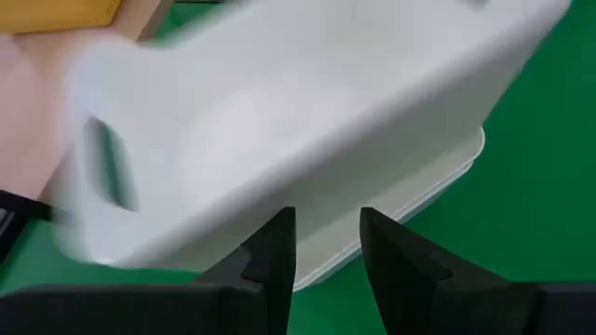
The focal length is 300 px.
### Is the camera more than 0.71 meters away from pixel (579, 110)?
No

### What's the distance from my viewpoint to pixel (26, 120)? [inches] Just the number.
10

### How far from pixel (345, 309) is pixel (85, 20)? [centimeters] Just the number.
36

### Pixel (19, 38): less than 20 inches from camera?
Yes

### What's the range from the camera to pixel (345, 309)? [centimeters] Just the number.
29

